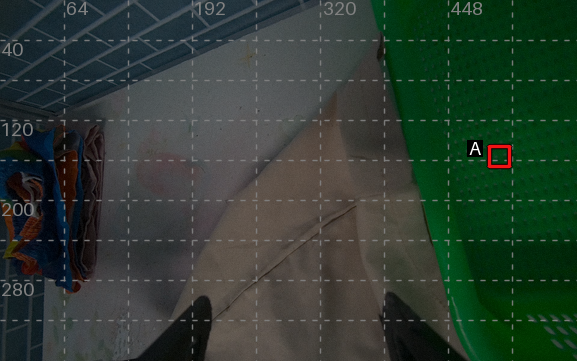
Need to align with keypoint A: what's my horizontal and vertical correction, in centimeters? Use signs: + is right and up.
[+20.7, +2.2]
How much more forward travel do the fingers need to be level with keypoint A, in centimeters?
12.7
